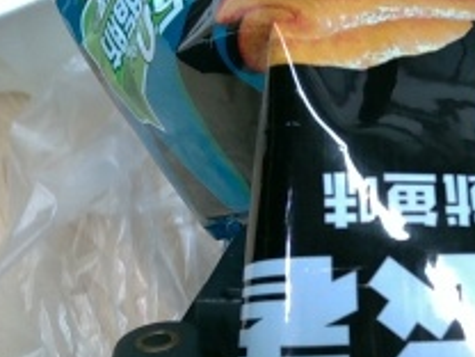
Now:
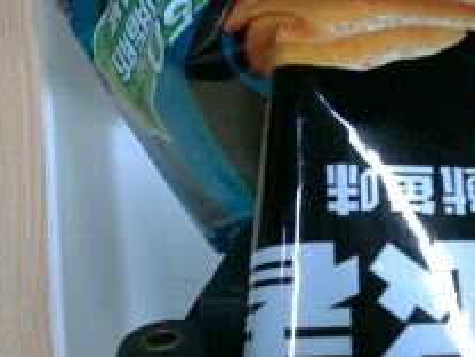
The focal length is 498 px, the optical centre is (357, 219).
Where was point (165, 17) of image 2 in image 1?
moved
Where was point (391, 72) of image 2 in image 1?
moved
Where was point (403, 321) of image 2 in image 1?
moved
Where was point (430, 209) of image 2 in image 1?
moved
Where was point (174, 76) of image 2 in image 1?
moved
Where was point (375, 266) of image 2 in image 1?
moved
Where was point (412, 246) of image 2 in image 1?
moved
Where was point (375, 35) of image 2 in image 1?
moved
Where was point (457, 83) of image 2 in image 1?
moved
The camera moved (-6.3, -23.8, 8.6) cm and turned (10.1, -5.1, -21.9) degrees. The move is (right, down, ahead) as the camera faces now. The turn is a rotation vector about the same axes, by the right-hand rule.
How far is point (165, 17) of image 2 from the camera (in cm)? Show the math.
Match in image 1: it moved, so can't triangulate
Estimated depth ~ 8.2 cm
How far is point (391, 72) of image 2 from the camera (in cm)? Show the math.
Match in image 1: it moved, so can't triangulate
Estimated depth ~ 7.1 cm
